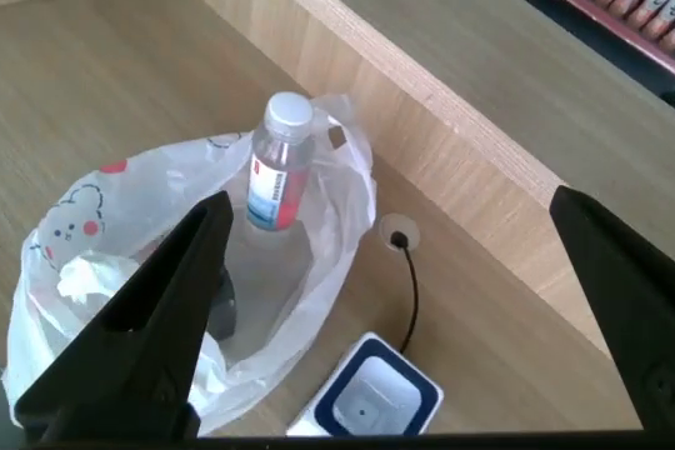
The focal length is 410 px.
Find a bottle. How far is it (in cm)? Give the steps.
Pixel: (281, 141)
Edge pixels: (251, 160), (309, 163)
Apparent size = √((309 − 251)² + (163 − 160)²) = 58 px
True size ≈ 5.2 cm
Depth = focal length × true size ÷ apparent size = 410 × 5.2 ÷ 58 = 36.8 cm
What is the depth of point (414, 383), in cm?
38.8
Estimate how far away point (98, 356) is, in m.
0.070
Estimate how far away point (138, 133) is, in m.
0.509
